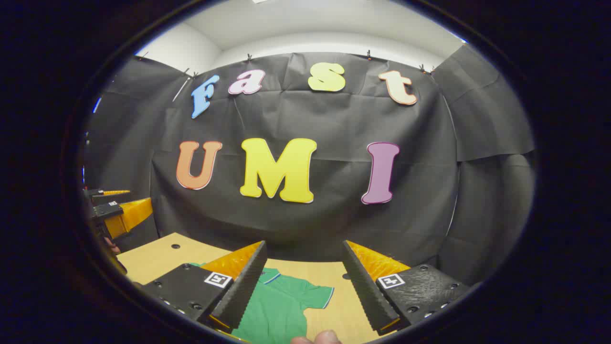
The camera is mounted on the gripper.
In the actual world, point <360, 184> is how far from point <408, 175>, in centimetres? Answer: 25.3 cm
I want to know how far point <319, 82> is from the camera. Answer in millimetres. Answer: 722 mm
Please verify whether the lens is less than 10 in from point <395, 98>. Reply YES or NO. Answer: NO
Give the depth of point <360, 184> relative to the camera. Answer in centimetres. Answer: 64.2 cm
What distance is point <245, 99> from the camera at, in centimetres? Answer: 72.8 cm
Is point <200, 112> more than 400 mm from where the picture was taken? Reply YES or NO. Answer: YES
